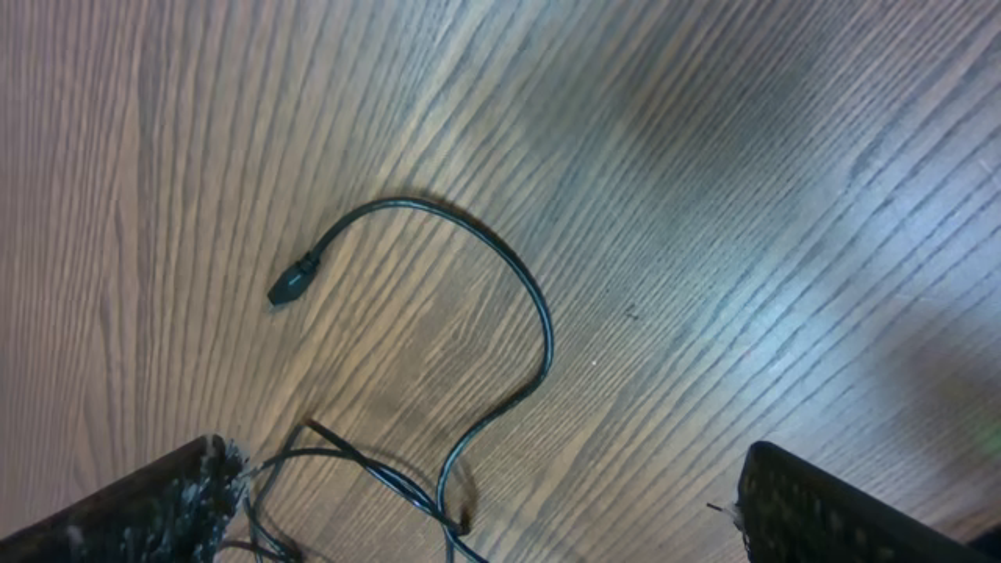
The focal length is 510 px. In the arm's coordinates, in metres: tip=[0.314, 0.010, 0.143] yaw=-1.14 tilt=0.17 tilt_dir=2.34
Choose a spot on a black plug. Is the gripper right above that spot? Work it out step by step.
Black plug: pixel (297, 276)
Spot straight below the gripper: (552, 199)
Offset right in the picture ≈ -0.133 m
Offset up in the picture ≈ -0.050 m
Picture right, in the arm's axes = (cos(yaw), sin(yaw)) = (cos(-1.14), sin(-1.14)) = (0.418, -0.909)
Picture up, in the arm's axes = (-sin(yaw), cos(yaw)) = (0.909, 0.418)
Move = offset right · picture right + offset up · picture up = -0.133 · (0.418, -0.909) + (-0.050) · (0.909, 0.418) = (-0.101, 0.100) m
New position = tip + move = (0.314, 0.010) + (-0.101, 0.100) = (0.213, 0.110) m
Distance to move = √((-0.101)² + 0.100²) = 0.142 m
Lined up (within 0.02 m)? 0.142 ≥ 0.02, so no
